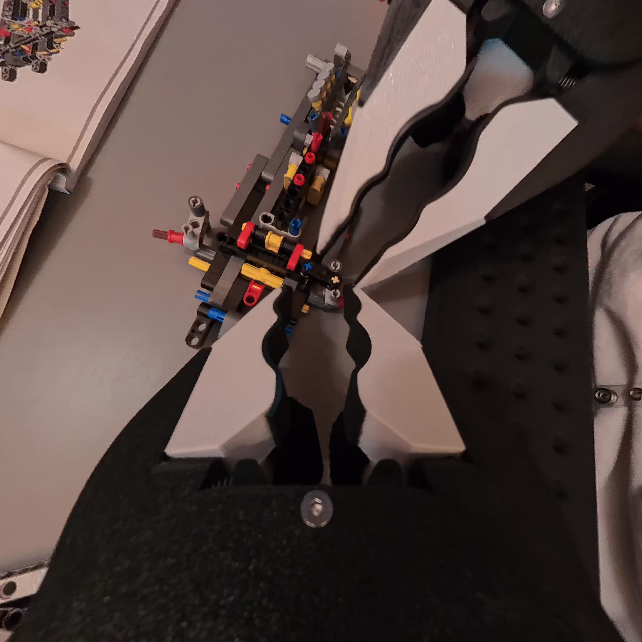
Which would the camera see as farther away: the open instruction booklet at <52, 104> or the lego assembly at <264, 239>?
It would be the open instruction booklet.

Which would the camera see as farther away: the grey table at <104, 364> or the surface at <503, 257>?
It would be the surface at <503, 257>.

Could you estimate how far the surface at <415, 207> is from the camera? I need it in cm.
About 19.2 centimetres.

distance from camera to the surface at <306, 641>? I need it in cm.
Estimated at 3.6 centimetres.

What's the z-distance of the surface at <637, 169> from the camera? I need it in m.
Somewhere near 0.259 metres.

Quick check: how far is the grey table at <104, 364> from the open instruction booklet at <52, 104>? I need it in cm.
It comes to 16.6 centimetres.

